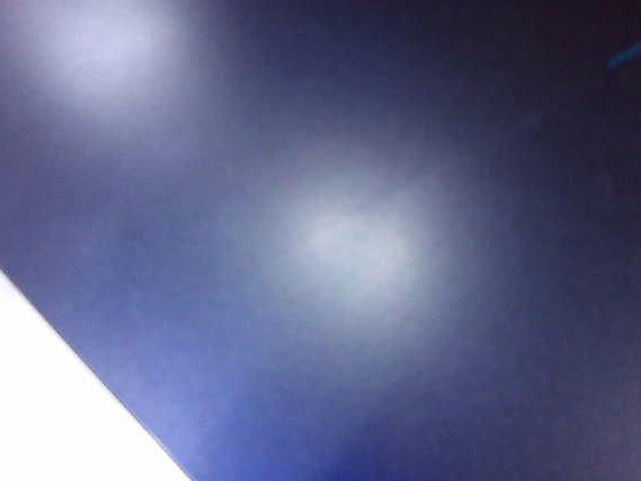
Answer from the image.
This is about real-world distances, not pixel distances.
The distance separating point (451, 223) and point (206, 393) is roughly 0.073 meters.
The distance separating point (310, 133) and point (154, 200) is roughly 0.050 meters.
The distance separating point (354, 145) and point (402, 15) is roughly 0.049 meters.
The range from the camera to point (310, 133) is 0.148 meters.
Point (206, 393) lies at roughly 0.124 meters from the camera.
